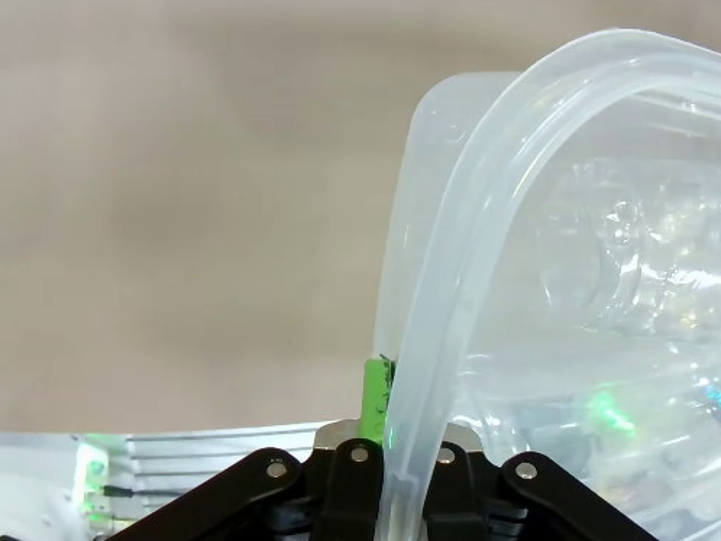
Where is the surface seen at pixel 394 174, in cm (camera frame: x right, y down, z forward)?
(2.2, -6.1, 33.0)

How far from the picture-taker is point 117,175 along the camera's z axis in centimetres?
28.4

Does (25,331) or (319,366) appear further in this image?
(319,366)

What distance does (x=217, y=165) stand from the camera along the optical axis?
0.299m

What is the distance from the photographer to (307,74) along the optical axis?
11.36 inches

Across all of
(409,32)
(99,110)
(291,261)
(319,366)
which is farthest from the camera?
(319,366)

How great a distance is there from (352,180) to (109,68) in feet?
0.533

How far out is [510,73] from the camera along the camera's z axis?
1.031 ft

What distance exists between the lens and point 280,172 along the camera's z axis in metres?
0.311

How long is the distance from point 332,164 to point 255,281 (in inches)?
3.57

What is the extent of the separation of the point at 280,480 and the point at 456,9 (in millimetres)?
289

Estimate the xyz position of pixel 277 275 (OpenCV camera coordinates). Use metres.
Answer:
(-0.054, 0.003, 0.340)

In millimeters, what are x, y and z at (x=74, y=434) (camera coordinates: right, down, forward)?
(-222, 128, 353)

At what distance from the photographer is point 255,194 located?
1.026 feet

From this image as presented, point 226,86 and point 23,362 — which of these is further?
point 23,362

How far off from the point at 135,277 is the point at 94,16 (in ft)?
0.532

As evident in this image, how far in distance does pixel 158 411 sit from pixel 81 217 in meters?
0.157

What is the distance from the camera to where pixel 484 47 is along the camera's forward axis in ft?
1.004

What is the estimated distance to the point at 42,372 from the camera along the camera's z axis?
324 millimetres

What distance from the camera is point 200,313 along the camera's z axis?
0.337 m

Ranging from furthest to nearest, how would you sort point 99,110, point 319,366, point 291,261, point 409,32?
point 319,366 → point 291,261 → point 409,32 → point 99,110

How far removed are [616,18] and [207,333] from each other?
0.366 m

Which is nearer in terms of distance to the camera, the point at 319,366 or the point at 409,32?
the point at 409,32
